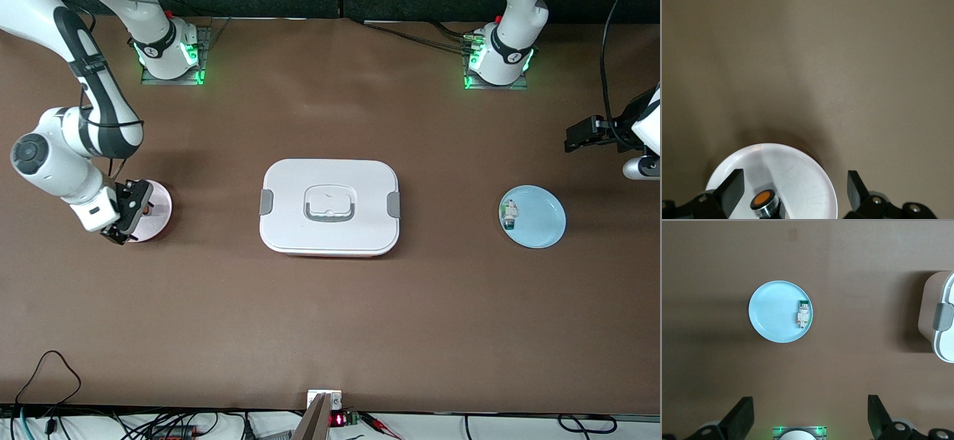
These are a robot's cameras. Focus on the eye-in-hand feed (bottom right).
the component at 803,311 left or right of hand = left
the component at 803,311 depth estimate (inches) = 22
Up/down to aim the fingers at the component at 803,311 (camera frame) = up
